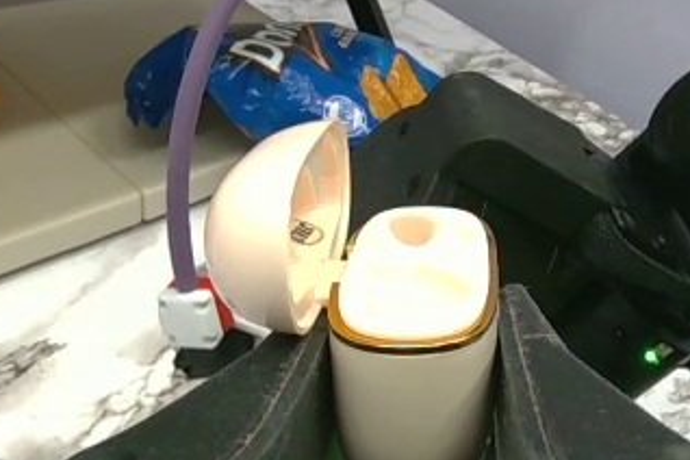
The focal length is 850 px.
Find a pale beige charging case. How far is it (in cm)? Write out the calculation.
Position in the image: (406, 296)
Edges: (264, 142), (486, 440)
Apparent span = √((486 - 264)² + (440 - 142)²) = 372 px
Real span ≈ 4.9 cm
Depth = focal length × real span / apparent span = 850 × 4.9 / 372 = 11.2 cm
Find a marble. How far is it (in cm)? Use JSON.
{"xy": [46, 359], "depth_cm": 43.9}
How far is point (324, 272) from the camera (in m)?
0.119
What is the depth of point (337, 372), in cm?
11.3
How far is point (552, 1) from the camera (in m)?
0.897
